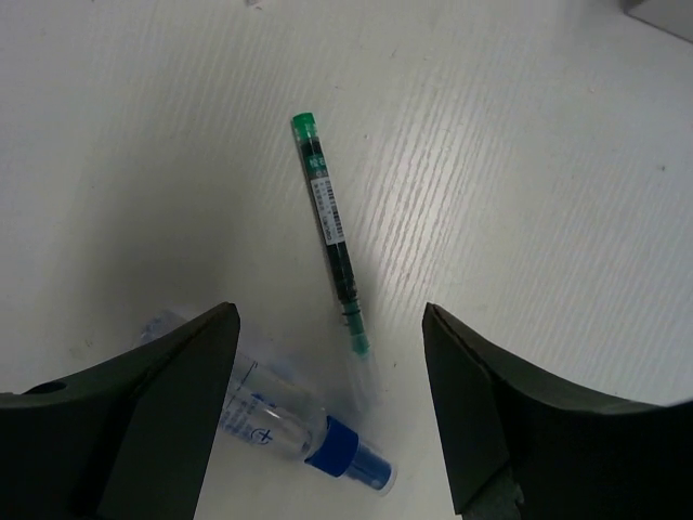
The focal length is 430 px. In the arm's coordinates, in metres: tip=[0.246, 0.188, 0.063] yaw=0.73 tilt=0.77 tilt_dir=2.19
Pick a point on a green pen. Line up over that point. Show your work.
Green pen: at (330, 232)
Spot straight below the gripper: (322, 288)
Gap right in the picture ≈ 0.003 m
Gap up in the picture ≈ 0.026 m
Picture right, in the arm's axes = (cos(yaw), sin(yaw)) = (cos(0.73), sin(0.73)) = (0.745, 0.667)
Picture up, in the arm's axes = (-sin(yaw), cos(yaw)) = (-0.667, 0.745)
Move = gap right · picture right + gap up · picture up = 0.003 · (0.745, 0.667) + 0.026 · (-0.667, 0.745) = (-0.015, 0.021) m
Target = tip + move = (0.246, 0.188) + (-0.015, 0.021) = (0.231, 0.209) m
Distance to move = √((-0.015)² + 0.021²) = 0.026 m
Lined up before moving (within 0.02 m)? 0.026 ≥ 0.02, so no
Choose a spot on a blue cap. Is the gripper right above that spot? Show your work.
Blue cap: at (335, 447)
Spot straight below the gripper: (322, 288)
Gap right in the picture ≈ 0.005 m
Gap up in the picture ≈ -0.069 m
Picture right, in the arm's axes = (cos(yaw), sin(yaw)) = (cos(0.73), sin(0.73)) = (0.745, 0.667)
Picture up, in the arm's axes = (-sin(yaw), cos(yaw)) = (-0.667, 0.745)
Move = gap right · picture right + gap up · picture up = 0.005 · (0.745, 0.667) + (-0.069) · (-0.667, 0.745) = (0.050, -0.048) m
Target = tip + move = (0.246, 0.188) + (0.050, -0.048) = (0.296, 0.140) m
Distance to move = √(0.050² + (-0.048)²) = 0.069 m
Lined up (within 0.02 m)? 0.069 ≥ 0.02, so no
